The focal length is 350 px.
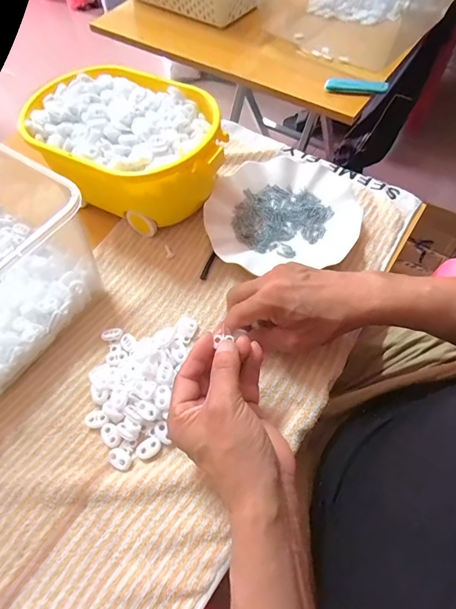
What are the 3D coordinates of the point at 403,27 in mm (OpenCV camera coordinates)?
(345, -543, 693)

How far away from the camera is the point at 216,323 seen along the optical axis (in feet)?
1.262

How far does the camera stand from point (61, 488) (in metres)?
0.313

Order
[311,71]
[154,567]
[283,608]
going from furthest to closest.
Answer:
[311,71] > [154,567] > [283,608]

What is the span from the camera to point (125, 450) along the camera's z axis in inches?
12.69

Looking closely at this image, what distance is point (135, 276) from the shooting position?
0.420 metres

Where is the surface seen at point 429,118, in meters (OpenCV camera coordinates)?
(0.774, -0.711, 1.355)

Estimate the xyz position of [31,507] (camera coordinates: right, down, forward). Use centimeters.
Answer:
(-17.2, 17.7, 30.9)

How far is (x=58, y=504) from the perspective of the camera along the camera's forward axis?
30.9 centimetres

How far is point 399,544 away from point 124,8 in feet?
3.386

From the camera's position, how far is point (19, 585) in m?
0.284

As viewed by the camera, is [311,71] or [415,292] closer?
[415,292]

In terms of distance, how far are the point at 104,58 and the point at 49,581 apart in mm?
2520

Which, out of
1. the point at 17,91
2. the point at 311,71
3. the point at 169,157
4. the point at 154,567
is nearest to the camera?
the point at 154,567

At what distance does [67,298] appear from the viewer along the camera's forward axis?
1.167 feet

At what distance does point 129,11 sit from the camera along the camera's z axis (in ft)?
2.549

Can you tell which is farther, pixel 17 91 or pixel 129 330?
pixel 17 91

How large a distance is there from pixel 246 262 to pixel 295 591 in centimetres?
28.9

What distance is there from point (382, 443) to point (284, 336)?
0.421 ft

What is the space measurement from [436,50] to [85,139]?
4.882 ft

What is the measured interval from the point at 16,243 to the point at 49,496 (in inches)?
10.41

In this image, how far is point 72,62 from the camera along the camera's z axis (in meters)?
2.039

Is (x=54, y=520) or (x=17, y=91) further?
(x=17, y=91)
